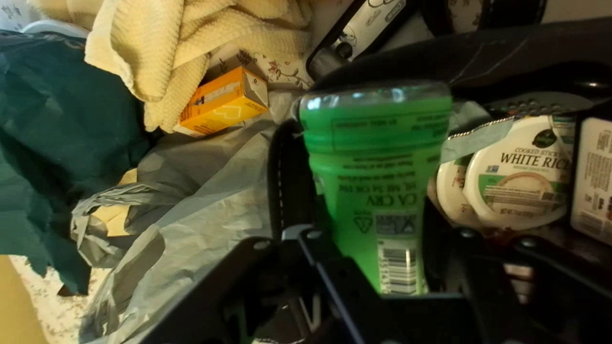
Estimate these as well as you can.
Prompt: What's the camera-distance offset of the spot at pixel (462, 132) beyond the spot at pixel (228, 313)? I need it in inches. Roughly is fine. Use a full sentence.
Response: Depth-wise, the spot at pixel (462, 132) exceeds the spot at pixel (228, 313) by 9 inches.

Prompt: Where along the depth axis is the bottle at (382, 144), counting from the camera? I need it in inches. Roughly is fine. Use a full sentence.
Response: The bottle at (382, 144) has a depth from the camera of 5 inches.

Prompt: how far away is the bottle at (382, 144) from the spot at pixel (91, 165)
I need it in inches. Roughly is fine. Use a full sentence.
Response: The actual distance between the spot at pixel (91, 165) and the bottle at (382, 144) is close to 18 inches.

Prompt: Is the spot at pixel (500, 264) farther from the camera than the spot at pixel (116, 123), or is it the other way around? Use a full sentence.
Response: Of the spot at pixel (500, 264) and the spot at pixel (116, 123), the one farther from the camera is the spot at pixel (116, 123).

